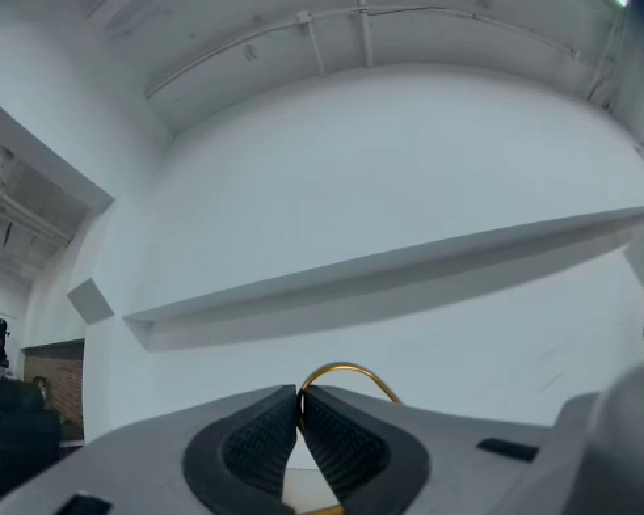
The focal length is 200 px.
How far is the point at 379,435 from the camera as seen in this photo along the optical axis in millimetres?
53

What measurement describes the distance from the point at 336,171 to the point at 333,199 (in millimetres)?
139

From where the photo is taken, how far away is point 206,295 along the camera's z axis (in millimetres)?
565

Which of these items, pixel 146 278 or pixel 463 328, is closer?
pixel 463 328

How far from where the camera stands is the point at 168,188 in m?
0.934

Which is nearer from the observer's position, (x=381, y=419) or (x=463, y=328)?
(x=381, y=419)

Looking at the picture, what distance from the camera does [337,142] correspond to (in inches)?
30.37

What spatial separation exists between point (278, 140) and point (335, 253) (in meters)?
0.672

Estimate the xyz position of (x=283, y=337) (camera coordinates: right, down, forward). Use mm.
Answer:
(-121, 261, 602)

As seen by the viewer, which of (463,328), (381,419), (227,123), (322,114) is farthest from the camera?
(227,123)

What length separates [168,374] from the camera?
59.4 centimetres

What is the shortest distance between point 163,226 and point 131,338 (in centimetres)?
56.0

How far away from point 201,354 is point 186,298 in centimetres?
24.6

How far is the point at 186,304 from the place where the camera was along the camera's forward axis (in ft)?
1.970

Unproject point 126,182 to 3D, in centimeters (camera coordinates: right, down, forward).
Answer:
(-112.8, -49.4, 82.7)

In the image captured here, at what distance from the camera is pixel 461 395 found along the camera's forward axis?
44.2 cm

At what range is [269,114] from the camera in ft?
3.406

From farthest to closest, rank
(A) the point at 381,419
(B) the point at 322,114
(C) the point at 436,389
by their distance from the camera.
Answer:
(B) the point at 322,114, (C) the point at 436,389, (A) the point at 381,419

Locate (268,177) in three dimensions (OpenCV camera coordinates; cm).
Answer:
(-20.5, -32.0, 74.6)

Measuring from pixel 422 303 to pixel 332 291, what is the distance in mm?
289

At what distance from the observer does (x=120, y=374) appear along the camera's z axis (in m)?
0.481

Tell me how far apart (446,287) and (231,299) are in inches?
28.15

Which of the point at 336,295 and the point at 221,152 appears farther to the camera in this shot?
the point at 221,152
